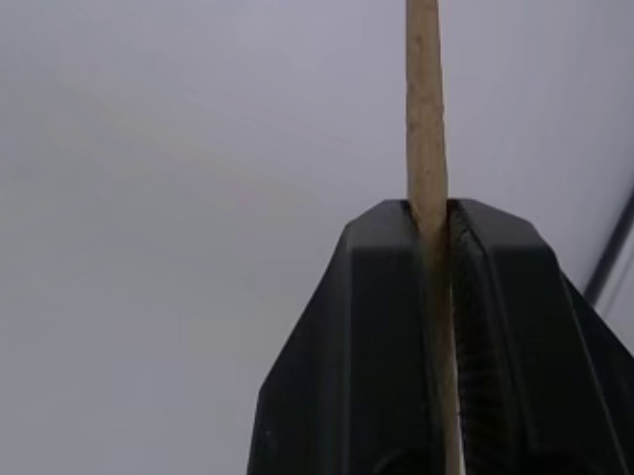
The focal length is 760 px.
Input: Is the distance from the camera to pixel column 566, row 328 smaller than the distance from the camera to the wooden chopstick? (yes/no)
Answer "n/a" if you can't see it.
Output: yes
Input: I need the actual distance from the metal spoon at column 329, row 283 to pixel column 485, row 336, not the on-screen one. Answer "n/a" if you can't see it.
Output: n/a
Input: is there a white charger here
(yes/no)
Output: no
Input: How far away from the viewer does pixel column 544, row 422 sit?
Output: 6.3 centimetres
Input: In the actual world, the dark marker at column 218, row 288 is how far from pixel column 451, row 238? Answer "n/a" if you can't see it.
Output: n/a
